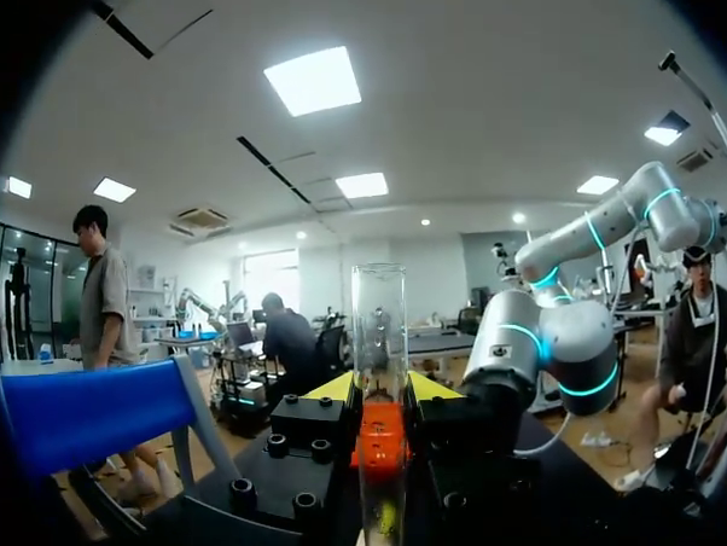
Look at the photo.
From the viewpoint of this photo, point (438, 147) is 2.43 metres away.
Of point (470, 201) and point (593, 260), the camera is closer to point (470, 201).
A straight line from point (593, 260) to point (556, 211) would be 2.22 metres long.
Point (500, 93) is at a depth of 1.51 metres.
